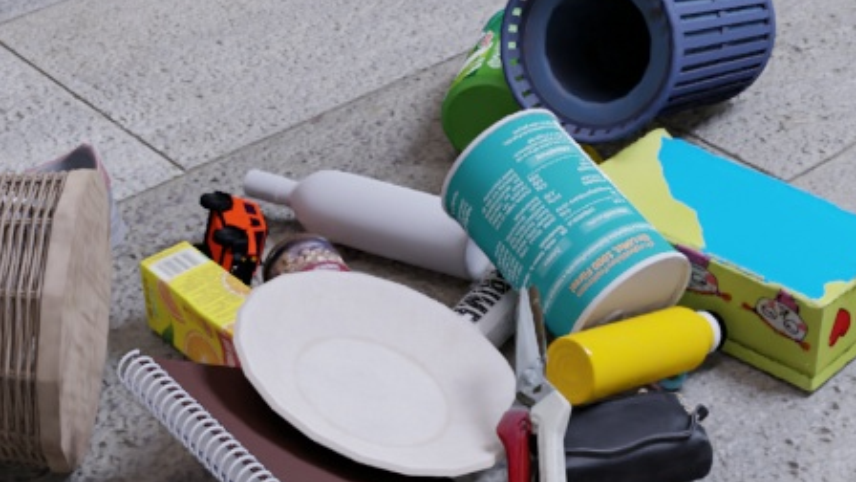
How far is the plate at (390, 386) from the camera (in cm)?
107.8
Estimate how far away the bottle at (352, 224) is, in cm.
128.7
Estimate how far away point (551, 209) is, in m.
1.111
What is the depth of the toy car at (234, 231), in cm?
125.5
